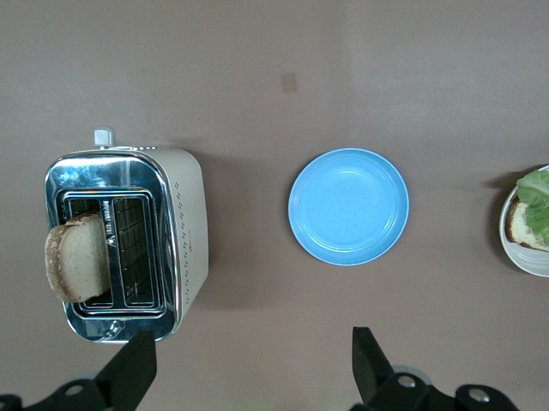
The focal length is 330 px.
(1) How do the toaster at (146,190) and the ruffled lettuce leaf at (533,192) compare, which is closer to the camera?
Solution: toaster
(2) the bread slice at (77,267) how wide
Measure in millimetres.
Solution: 72
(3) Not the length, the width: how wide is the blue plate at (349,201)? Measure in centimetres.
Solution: 20.0
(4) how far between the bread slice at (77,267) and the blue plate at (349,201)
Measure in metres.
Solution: 0.404
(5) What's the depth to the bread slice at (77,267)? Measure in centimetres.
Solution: 37.9
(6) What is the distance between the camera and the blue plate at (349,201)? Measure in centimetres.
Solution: 56.2
